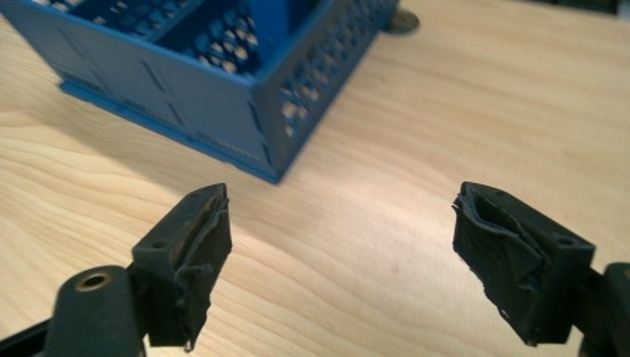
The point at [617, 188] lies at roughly 0.230 m from the camera.
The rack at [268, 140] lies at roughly 0.197 m from the camera.
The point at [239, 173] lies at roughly 0.255 m from the camera.
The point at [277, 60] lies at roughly 0.173 m from the camera.
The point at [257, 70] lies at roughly 0.313 m from the camera.
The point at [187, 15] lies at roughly 0.299 m from the camera.
